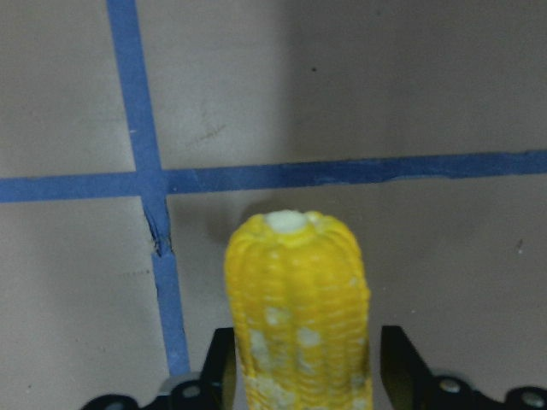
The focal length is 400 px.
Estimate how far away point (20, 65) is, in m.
0.143
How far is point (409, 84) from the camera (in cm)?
15.0
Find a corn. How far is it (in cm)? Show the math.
Location: (299, 295)
Edge pixels: (231, 312), (367, 309)
Size in the image = sqrt((367 - 231)^2 + (312 - 309)^2) = 136 px
Actual size ≈ 4.7 cm
Distance from the camera = focal length * actual size / size in the image = 400 * 4.7 / 136 = 13.8 cm
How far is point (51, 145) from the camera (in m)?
0.154
